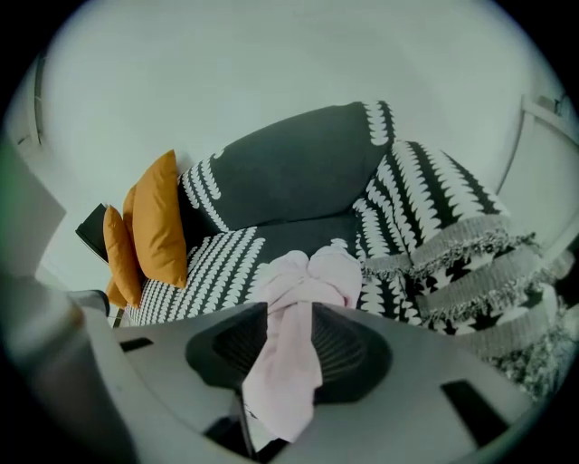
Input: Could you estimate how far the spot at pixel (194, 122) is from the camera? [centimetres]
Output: About 34.3 cm.
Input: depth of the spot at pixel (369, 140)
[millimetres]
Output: About 280 mm.
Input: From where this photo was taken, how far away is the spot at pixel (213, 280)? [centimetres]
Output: About 38.9 cm.
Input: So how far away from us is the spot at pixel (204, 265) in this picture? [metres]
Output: About 0.465 m.
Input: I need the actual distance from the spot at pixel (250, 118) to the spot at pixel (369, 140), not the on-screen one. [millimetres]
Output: About 351 mm.
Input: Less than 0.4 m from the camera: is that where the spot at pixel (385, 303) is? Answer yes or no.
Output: Yes.
